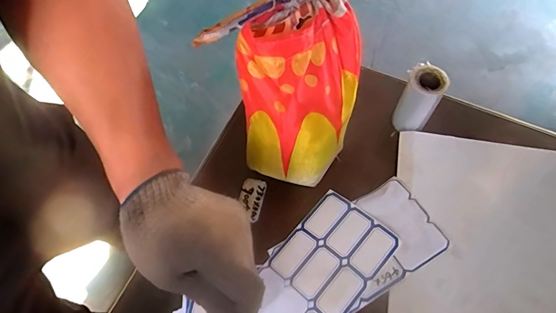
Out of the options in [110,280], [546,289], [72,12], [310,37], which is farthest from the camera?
[110,280]

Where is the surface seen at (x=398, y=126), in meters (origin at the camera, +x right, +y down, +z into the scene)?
(0.177, -0.044, 0.554)

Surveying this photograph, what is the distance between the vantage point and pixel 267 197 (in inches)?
20.95

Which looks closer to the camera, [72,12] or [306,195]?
[72,12]

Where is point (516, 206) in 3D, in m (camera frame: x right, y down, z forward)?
(0.307, 0.065, 0.488)

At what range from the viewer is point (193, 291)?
0.303m

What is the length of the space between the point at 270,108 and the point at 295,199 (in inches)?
6.72

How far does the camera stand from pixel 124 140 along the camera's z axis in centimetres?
32.3

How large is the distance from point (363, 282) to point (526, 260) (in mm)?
201

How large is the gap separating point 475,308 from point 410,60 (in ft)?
4.353

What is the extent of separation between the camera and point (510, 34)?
1480 mm

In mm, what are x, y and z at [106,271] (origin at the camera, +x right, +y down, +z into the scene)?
(-562, 377, 1238)

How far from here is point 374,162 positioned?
1.774ft

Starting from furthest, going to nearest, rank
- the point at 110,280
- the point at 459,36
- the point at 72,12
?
the point at 459,36 → the point at 110,280 → the point at 72,12

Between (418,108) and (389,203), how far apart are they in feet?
0.438

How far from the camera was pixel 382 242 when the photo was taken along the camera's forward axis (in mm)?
482

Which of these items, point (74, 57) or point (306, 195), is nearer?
point (74, 57)

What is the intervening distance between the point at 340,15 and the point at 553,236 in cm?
38.4

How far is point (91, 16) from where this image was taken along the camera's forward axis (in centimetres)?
30.8

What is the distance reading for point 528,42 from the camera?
1.492 meters

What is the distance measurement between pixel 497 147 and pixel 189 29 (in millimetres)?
1382

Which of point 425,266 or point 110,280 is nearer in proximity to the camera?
point 425,266

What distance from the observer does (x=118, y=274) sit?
4.003 ft
